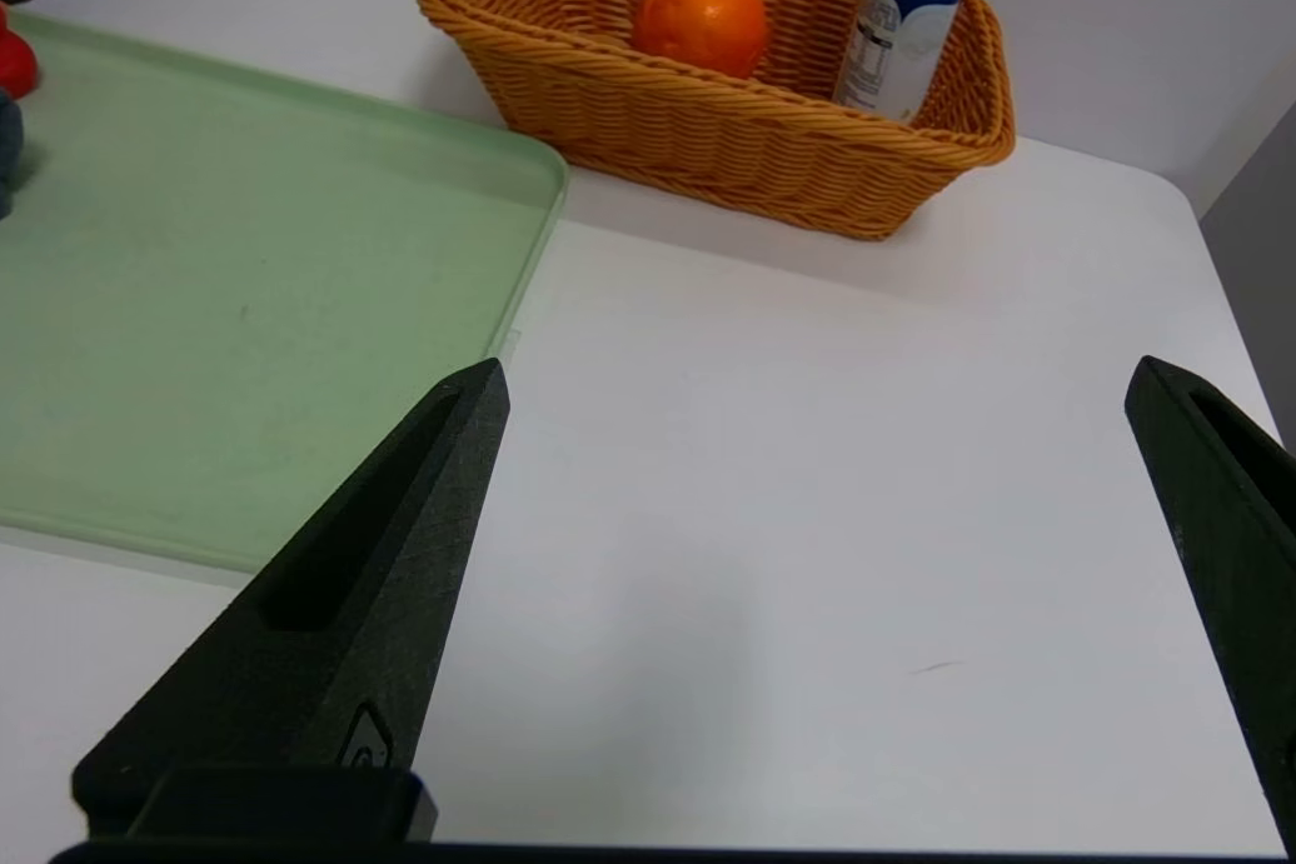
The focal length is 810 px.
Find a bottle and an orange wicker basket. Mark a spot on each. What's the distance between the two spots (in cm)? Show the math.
Bottle: pixel (891, 71), depth ≈ 42.4 cm
Orange wicker basket: pixel (746, 143), depth ≈ 40.2 cm
Offset across the image ≈ 8.8 cm
Depth offset = 42.4 - 40.2 = 2.2 cm
Straight-line distance = √(offset across the image² + depth offset²) = √(8.8² + 2.2²) = 9.1 cm
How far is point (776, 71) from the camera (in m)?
0.526
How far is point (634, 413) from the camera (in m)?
0.353
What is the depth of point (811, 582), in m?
0.321
